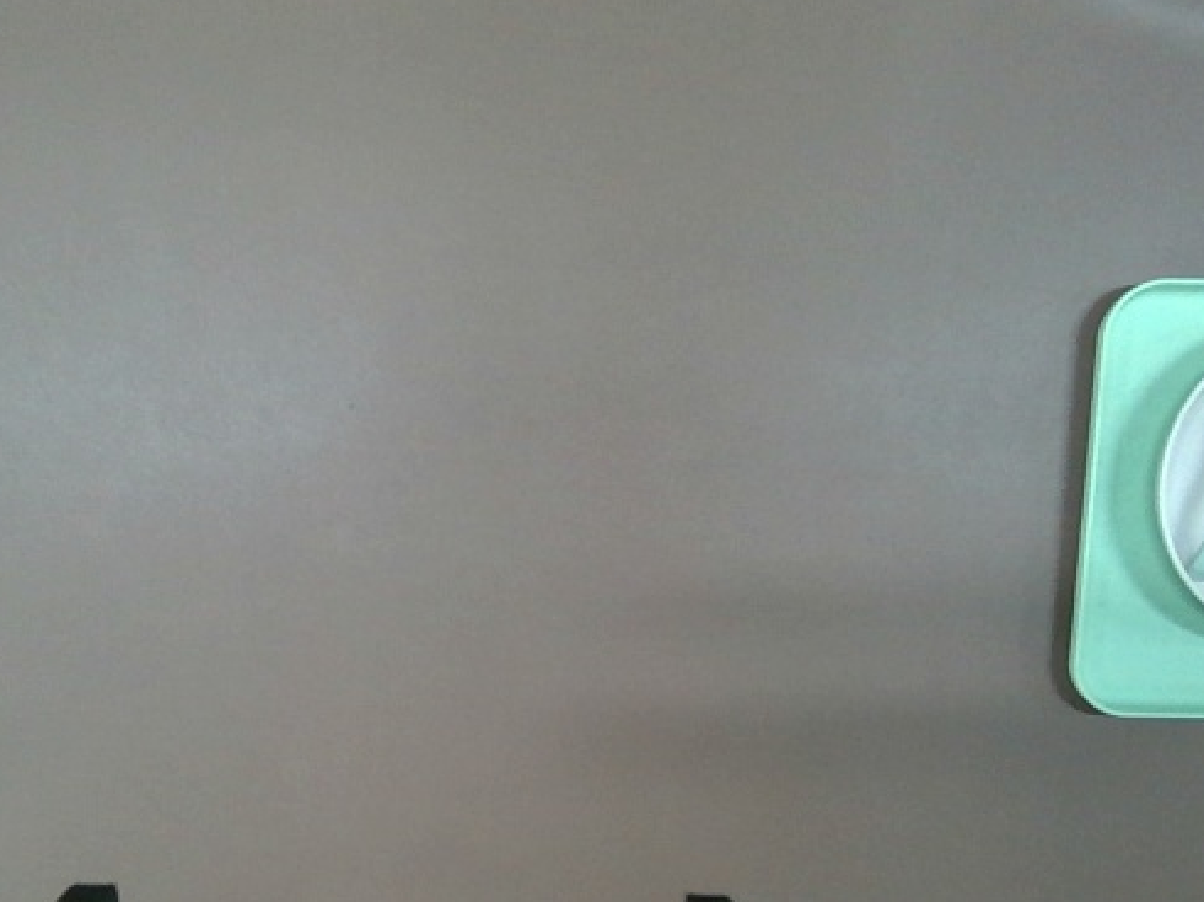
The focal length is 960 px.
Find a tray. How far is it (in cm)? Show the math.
Position in the image: (1124, 605)
Opposite edges: (1154, 281), (1154, 716)
Span in pixels = 716 − 281 = 435 px
Actual span ≈ 26.7 cm
Distance = focal length × actual span / span in pixels = 960 × 26.7 / 435 = 58.9 cm
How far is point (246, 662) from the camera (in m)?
0.612
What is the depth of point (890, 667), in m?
0.601
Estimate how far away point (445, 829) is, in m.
0.618
